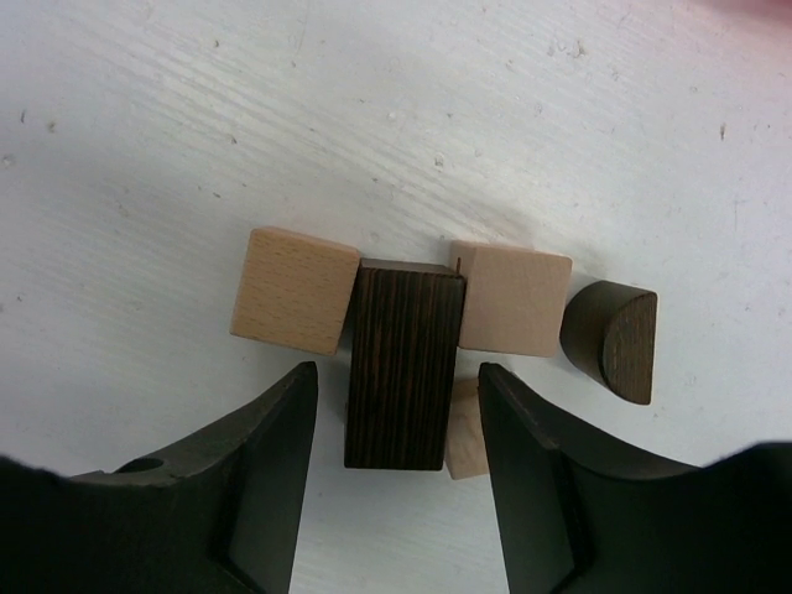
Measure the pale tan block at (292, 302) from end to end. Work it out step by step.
Real size ≈ 3.0 cm
Opposite edges: (283, 346), (307, 236)
Size in the image = √((307 - 283)² + (346 - 236)²) = 113 px
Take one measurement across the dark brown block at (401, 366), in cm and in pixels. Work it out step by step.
Real size ≈ 2.9 cm
Opposite edges: (352, 362), (453, 371)
Size in the image = √((453 - 352)² + (371 - 362)²) = 101 px
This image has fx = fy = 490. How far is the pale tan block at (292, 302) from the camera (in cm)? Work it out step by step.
Distance = focal length × real size / size in the image = 490 × 3.0 / 113 = 13.0 cm
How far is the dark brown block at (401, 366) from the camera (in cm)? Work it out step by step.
Distance = focal length × real size / size in the image = 490 × 2.9 / 101 = 14.1 cm
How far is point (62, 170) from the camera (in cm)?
13.8
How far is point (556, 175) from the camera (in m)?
0.15
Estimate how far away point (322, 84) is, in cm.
14.1
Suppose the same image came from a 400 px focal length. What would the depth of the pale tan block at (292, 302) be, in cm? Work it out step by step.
Distance = focal length × real size / size in the image = 400 × 3.0 / 113 = 10.6 cm
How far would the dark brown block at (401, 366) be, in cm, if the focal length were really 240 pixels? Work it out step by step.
Distance = focal length × real size / size in the image = 240 × 2.9 / 101 = 6.9 cm
